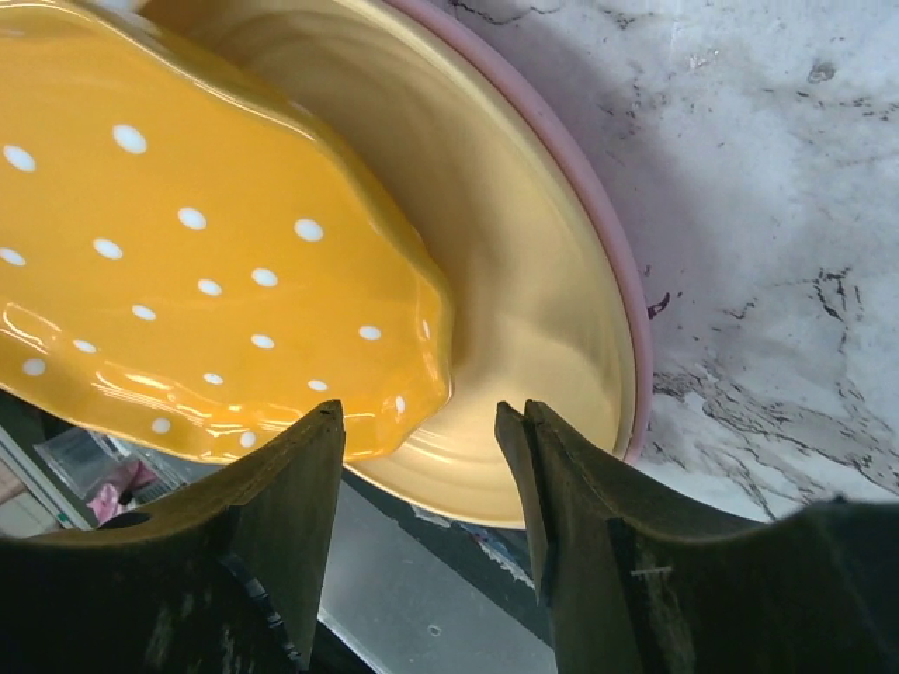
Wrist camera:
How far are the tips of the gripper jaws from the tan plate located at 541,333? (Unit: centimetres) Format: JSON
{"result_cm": 4.2}
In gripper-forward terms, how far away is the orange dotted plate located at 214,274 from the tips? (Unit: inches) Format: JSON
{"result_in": 1.9}
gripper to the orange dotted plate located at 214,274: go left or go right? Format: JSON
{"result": "left"}
